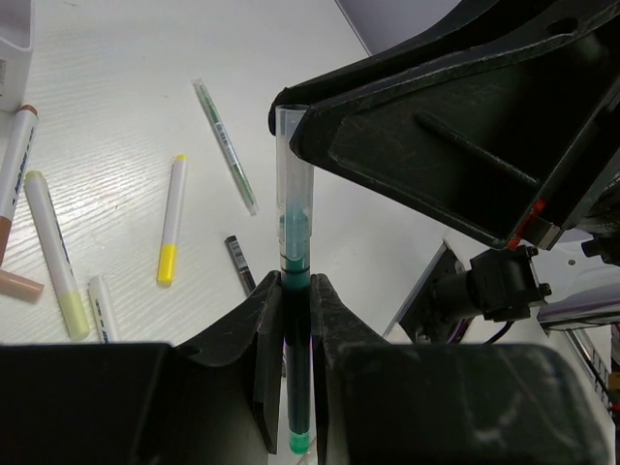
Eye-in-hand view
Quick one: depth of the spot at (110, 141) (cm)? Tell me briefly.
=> In this image, the depth of the spot at (110, 141) is roughly 32.1cm.
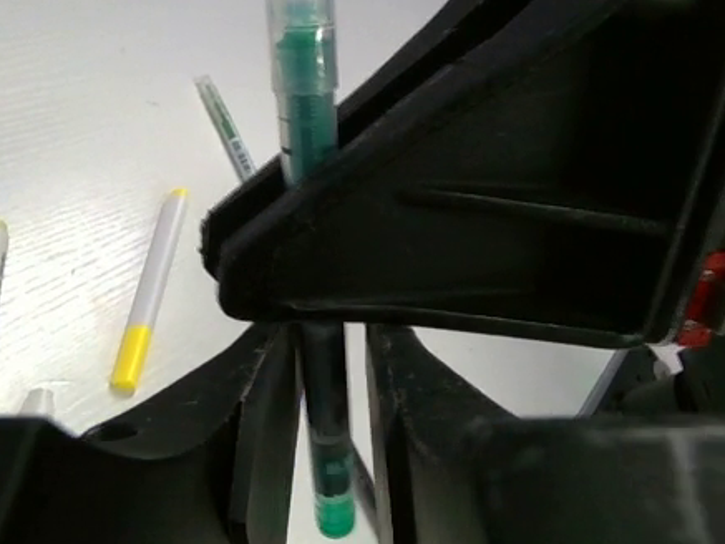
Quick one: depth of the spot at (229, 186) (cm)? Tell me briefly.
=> In this image, the depth of the spot at (229, 186) is roughly 40.9cm.
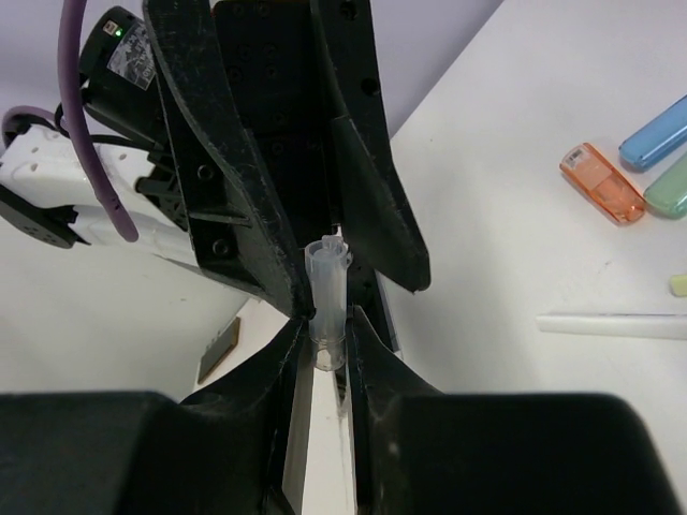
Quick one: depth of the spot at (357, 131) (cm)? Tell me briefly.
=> In this image, the depth of the spot at (357, 131) is roughly 14.5cm.
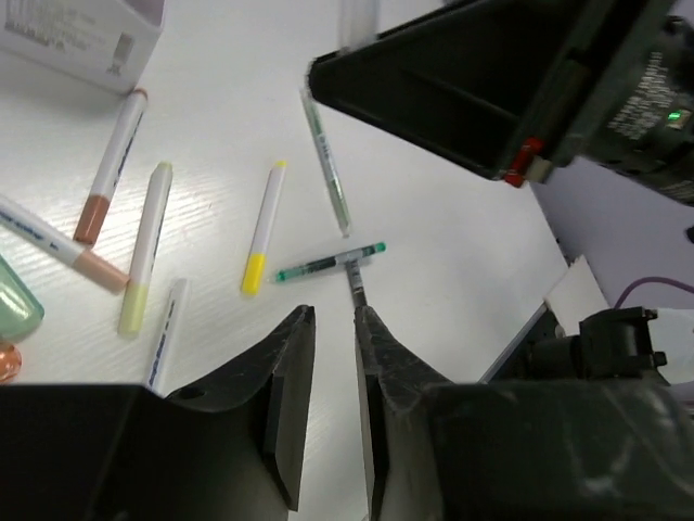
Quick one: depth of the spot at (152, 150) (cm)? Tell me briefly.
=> In this image, the depth of the spot at (152, 150) is roughly 30.5cm.
